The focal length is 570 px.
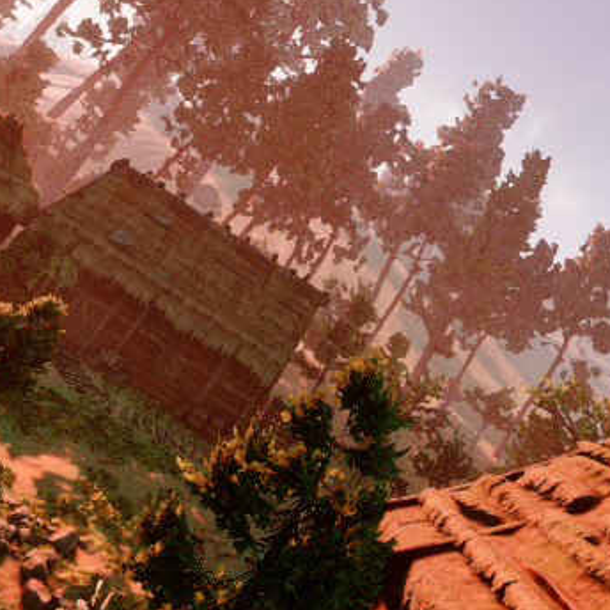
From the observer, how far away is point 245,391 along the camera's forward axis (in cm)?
2583

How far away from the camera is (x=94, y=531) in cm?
1400

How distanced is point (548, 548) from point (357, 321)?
1227 inches

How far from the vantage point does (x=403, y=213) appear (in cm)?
6136

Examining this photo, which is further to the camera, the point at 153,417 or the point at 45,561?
the point at 153,417

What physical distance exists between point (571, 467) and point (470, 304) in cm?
5544

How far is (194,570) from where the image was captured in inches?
299

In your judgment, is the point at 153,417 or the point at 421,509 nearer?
the point at 421,509

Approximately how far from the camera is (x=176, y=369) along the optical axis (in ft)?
84.8

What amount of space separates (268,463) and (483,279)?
56074 millimetres

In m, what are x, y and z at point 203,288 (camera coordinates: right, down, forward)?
(-4.40, -0.98, 26.55)

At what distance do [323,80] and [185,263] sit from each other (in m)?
32.5

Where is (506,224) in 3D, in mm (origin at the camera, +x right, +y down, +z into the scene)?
(23053, -9291, 61501)

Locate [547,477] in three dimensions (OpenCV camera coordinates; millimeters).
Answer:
(4104, 2831, 9613)

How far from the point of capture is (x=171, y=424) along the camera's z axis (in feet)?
77.8

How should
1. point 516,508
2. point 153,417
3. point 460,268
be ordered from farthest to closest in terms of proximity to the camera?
point 460,268, point 153,417, point 516,508

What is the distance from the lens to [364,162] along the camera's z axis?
65638mm

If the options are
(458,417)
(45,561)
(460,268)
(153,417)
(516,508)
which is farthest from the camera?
(458,417)

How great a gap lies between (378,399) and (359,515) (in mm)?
1778

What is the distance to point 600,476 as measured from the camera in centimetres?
924

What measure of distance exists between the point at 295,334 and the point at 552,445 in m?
29.2

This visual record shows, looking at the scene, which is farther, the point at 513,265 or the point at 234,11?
the point at 513,265

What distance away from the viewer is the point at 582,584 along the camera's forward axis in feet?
22.3
